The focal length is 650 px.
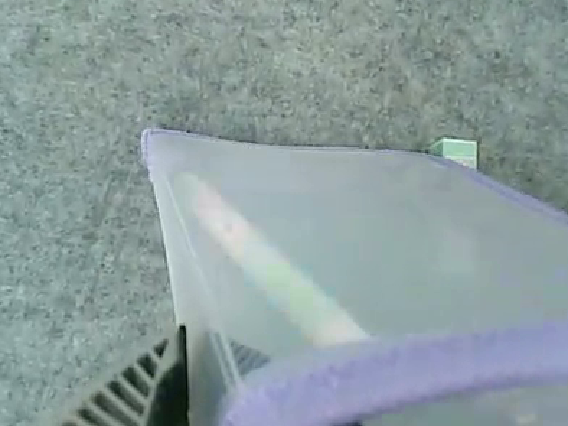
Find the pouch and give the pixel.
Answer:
[359, 254]

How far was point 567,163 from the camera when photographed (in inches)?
12.45

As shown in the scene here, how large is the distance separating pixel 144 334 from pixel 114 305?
18 mm

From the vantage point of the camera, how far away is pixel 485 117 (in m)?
0.314

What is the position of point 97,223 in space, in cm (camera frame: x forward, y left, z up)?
(27.5, 8.0, -0.4)

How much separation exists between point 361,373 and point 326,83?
22.2 centimetres

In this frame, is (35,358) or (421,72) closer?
(35,358)

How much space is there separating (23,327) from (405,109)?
0.195 metres

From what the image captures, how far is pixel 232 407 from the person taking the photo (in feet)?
0.321

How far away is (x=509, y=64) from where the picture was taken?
320mm

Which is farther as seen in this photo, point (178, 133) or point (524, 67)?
point (524, 67)

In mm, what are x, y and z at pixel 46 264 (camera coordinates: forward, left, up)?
(268, 100, -22)

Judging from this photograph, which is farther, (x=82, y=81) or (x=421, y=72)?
(x=421, y=72)

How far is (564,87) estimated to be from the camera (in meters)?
0.323

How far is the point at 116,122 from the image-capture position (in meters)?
0.284

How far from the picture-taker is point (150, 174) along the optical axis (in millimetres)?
278

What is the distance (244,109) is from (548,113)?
14.4cm

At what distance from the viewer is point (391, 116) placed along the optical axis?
30.6 centimetres
